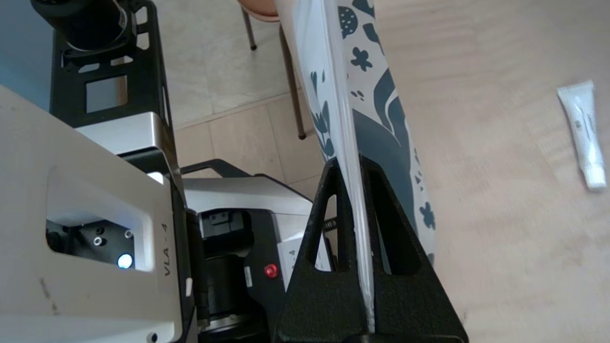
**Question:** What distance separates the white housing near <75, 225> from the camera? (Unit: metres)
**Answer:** ~0.445 metres

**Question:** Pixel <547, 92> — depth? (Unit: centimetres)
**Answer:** ~22.7 centimetres

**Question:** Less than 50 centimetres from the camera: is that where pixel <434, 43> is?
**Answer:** Yes

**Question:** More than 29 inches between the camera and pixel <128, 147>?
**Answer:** No

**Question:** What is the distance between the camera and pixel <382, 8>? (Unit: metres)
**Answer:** ~0.277 metres

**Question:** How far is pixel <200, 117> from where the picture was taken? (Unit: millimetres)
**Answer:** ~1230 millimetres

